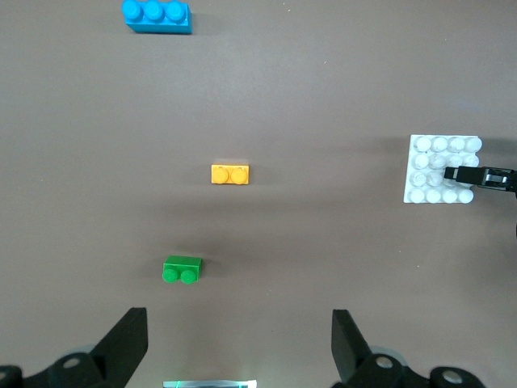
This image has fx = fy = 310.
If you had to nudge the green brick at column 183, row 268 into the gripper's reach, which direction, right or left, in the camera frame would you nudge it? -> right
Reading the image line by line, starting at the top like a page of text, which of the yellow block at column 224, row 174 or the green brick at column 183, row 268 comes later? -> the green brick
